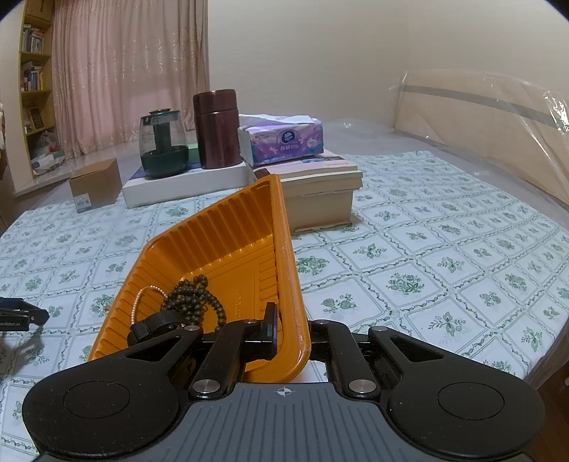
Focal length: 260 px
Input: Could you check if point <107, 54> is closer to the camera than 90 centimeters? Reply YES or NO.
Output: NO
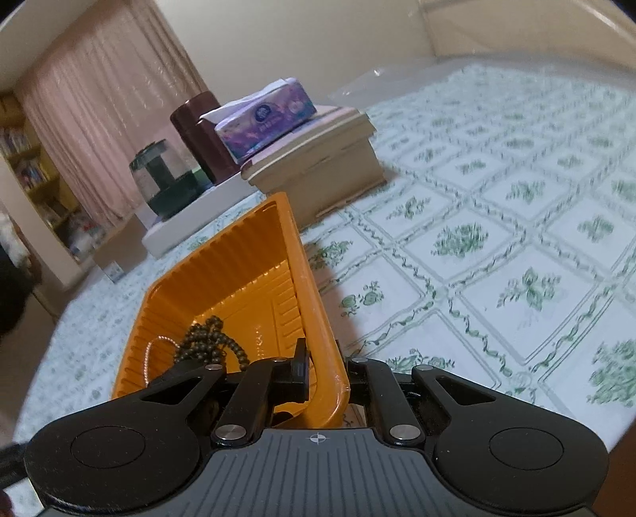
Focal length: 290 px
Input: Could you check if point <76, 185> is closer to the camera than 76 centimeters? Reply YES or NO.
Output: NO
